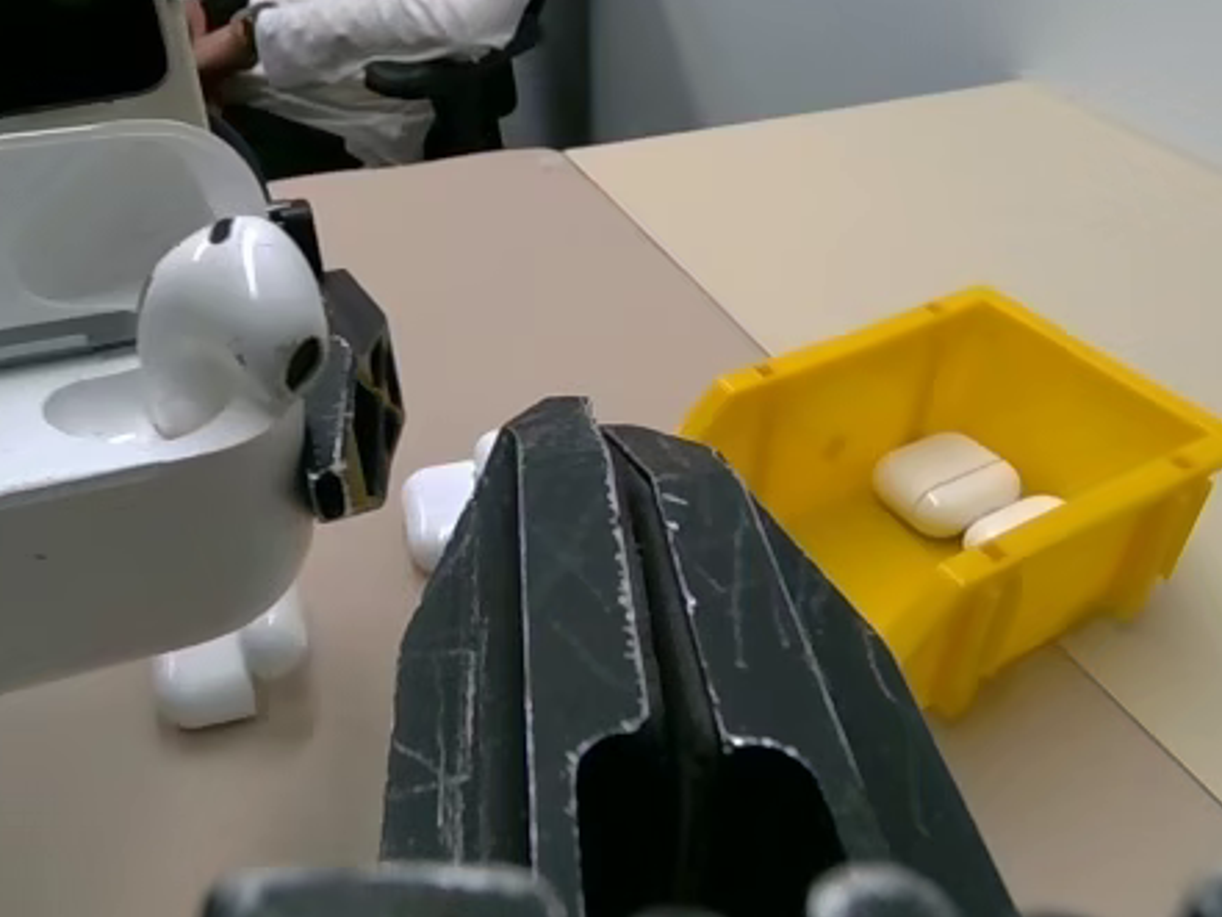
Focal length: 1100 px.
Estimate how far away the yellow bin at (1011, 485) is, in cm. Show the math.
Actual size ≈ 12.8 cm
Edge pixels: (870, 327), (1126, 615)
Size in pixels = √((1126 - 870)² + (615 - 327)²) = 385 px
Depth = focal length × actual size / size in pixels = 1100 × 12.8 / 385 = 36.6 cm
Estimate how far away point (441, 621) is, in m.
0.068
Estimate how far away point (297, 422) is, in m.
0.105
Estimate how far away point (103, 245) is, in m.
0.112
